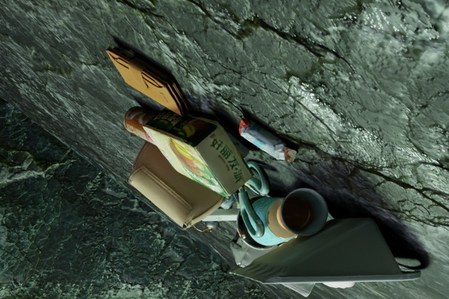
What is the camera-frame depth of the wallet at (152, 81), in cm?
97.5
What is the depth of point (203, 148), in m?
0.999
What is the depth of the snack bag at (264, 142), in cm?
85.3
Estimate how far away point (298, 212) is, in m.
0.969
